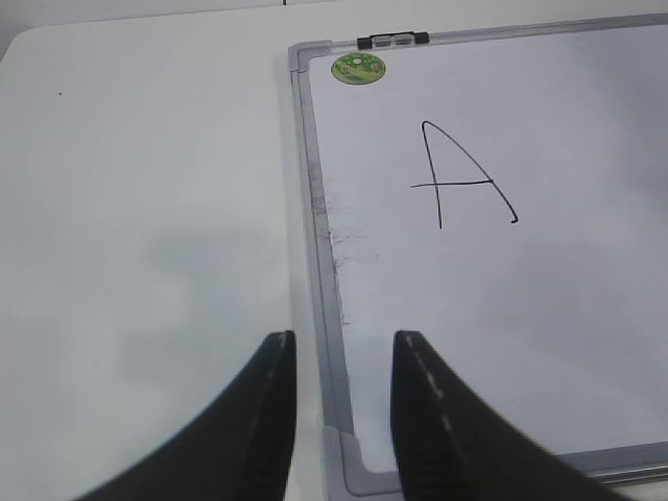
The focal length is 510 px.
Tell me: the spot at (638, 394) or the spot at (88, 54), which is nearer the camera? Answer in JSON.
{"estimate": "spot at (638, 394)"}
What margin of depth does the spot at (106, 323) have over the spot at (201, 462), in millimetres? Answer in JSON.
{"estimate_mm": 291}
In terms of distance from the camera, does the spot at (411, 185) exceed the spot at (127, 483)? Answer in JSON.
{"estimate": true}
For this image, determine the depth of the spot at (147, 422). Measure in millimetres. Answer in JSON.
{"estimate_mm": 315}
